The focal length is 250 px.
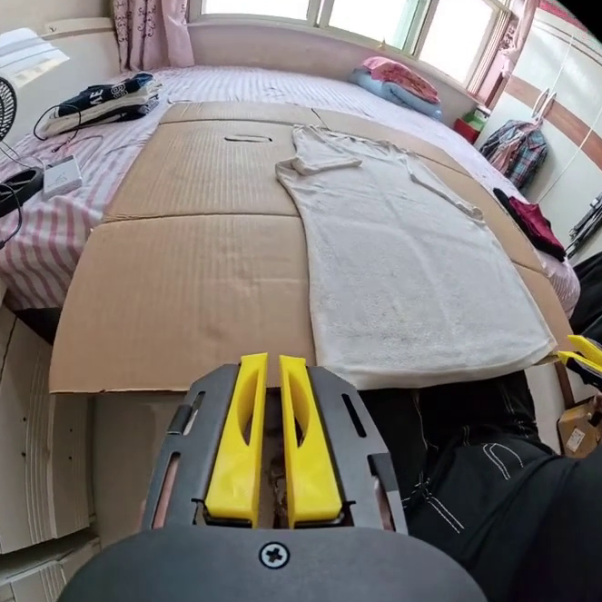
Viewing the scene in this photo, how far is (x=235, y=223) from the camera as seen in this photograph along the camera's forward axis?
0.529 m

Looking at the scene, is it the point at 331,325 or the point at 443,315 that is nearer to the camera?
the point at 331,325

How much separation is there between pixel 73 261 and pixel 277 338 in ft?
1.973

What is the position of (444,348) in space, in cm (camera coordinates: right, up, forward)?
(28.7, -8.0, 46.3)

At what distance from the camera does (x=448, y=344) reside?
472mm

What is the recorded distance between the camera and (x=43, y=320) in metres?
0.640

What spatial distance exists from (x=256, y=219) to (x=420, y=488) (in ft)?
2.095

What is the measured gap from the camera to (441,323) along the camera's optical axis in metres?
0.499

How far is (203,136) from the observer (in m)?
0.814

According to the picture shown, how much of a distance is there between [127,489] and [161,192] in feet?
4.089

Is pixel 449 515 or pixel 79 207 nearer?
pixel 449 515

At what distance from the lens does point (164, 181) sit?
0.596 m

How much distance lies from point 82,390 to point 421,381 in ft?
1.815

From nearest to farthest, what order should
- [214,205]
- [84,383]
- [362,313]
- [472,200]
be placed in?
1. [84,383]
2. [362,313]
3. [214,205]
4. [472,200]

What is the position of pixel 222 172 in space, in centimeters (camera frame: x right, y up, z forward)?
(-20.3, 36.8, 65.9)

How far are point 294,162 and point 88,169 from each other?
0.689 metres

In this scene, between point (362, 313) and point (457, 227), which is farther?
point (457, 227)

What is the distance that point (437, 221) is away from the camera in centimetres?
76.0

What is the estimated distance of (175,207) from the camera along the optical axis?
532mm

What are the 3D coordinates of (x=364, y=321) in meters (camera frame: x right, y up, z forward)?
(0.112, -0.033, 0.444)

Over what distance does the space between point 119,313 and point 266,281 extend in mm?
258

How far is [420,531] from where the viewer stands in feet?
0.925

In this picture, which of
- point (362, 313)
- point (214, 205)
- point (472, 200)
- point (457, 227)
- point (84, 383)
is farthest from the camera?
point (472, 200)
